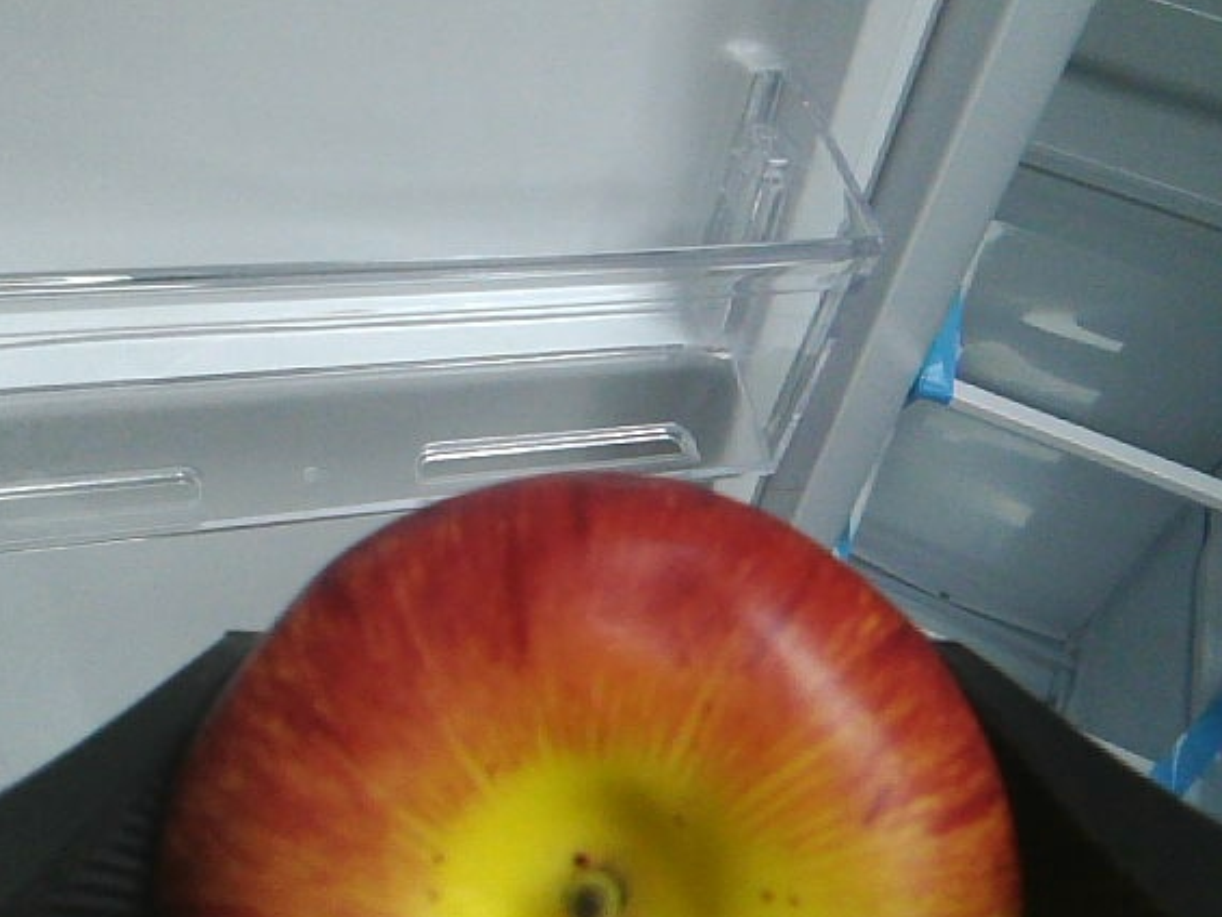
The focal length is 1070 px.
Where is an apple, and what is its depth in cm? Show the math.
Position in the image: (582, 740)
Edges: (197, 737), (983, 737)
Span in pixels = 983 - 197 = 786 px
True span ~ 6.6 cm
Depth = focal length * true span / span in pixels = 1070 * 6.6 / 786 = 9.0 cm
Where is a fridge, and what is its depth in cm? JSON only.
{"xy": [167, 340], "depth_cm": 30.7}
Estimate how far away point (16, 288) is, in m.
0.219
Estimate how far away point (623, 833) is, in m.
0.086
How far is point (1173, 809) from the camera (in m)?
0.085
